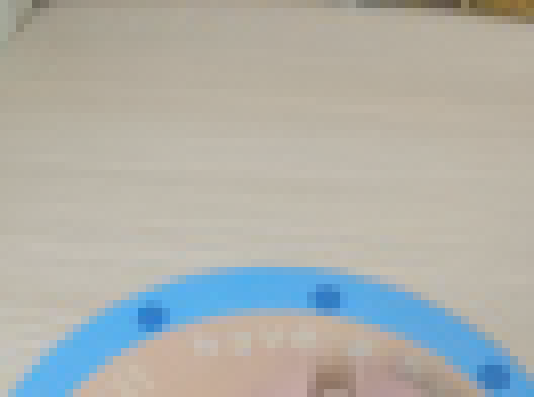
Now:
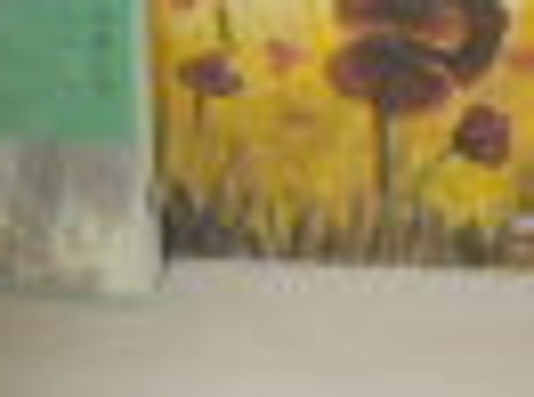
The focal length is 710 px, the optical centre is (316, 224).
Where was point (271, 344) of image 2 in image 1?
[152, 86]
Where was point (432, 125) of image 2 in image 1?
out of view
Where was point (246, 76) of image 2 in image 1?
out of view
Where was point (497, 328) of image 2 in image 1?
[474, 80]
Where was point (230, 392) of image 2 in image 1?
[84, 145]
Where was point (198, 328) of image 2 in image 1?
[61, 70]
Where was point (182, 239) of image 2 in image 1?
out of view
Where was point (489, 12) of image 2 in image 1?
out of view
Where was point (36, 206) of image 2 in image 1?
out of view
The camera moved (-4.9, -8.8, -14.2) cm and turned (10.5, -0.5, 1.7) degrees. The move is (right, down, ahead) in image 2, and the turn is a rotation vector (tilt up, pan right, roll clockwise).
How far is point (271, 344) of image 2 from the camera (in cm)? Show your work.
Match in image 1: (152, 86)
Lens distortion: too large to triangulate
Estimated depth: about 50.0 cm
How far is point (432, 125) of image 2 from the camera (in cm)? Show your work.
Match in image 1: out of view, so can't triangulate
Estimated depth: about 49.9 cm
